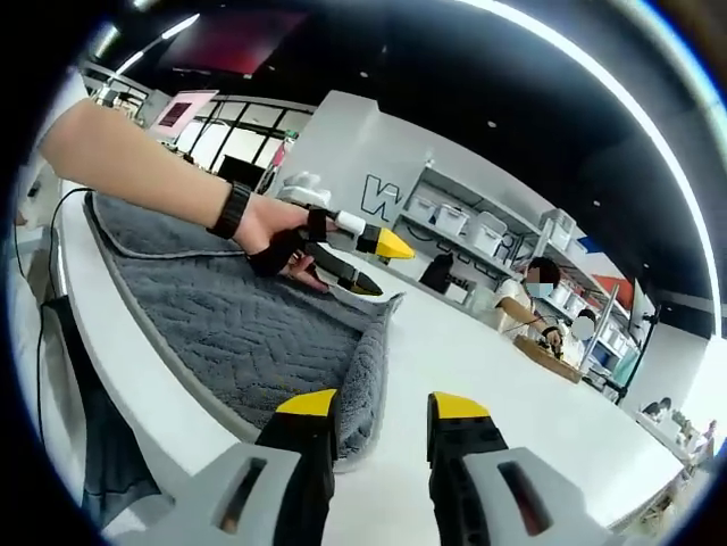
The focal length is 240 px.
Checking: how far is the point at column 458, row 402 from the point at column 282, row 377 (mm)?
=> Somewhere around 101 millimetres.
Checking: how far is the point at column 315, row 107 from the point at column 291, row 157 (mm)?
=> Somewhere around 1481 millimetres.
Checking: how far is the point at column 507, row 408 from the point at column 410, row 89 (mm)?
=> Somewhere around 2963 millimetres.
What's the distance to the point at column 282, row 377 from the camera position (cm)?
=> It's 13.0 centimetres away.
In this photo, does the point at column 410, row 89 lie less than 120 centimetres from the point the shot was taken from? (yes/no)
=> no
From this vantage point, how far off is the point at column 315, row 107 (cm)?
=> That's 312.7 centimetres.
